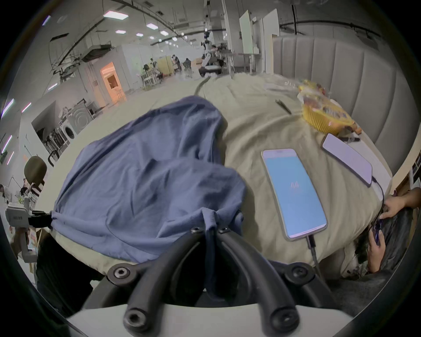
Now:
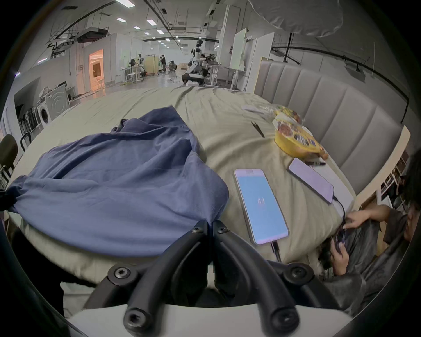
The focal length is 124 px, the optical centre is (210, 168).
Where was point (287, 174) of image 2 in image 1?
[321, 152]
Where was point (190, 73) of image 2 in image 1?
[206, 66]
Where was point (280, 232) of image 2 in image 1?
[318, 222]
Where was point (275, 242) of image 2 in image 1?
[311, 235]
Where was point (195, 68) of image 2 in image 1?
[209, 60]
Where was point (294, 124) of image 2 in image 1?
[321, 97]
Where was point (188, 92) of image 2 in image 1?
[205, 82]
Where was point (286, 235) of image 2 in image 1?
[324, 225]
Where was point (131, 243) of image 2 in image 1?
[149, 238]
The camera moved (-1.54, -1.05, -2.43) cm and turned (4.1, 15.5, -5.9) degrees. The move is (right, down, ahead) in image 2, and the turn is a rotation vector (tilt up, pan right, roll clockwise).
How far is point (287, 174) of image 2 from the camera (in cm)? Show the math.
Match in image 1: (321, 152)
Lens distortion: too large to triangulate
Estimated depth ≈ 27.5 cm
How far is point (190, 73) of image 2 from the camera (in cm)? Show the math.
Match in image 1: (206, 66)
Lens distortion: too large to triangulate
Estimated depth ≈ 317.6 cm
